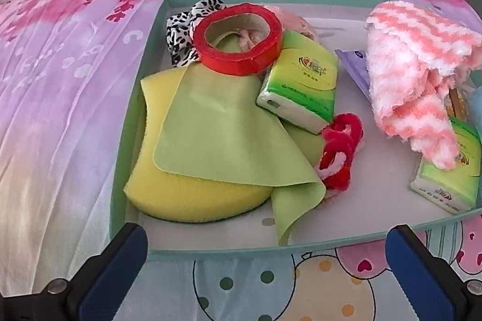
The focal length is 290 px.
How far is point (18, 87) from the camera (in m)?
0.205
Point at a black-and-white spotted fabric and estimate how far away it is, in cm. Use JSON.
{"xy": [181, 29], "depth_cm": 19.7}
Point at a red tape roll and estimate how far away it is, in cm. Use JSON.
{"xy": [238, 39], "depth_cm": 19.2}
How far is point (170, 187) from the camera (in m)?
0.136
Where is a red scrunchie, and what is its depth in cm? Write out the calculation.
Position in the image: (340, 149)
Endpoints: (323, 147), (354, 156)
Span in the image = sqrt((354 - 323)**2 + (156 - 147)**2) = 32 px
Physical span ~ 1.9 cm
Distance from the camera = focal length * physical span / span in the image = 290 * 1.9 / 32 = 17.2 cm
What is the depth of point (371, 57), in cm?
19.3
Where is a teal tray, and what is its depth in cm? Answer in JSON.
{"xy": [128, 130], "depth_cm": 15.7}
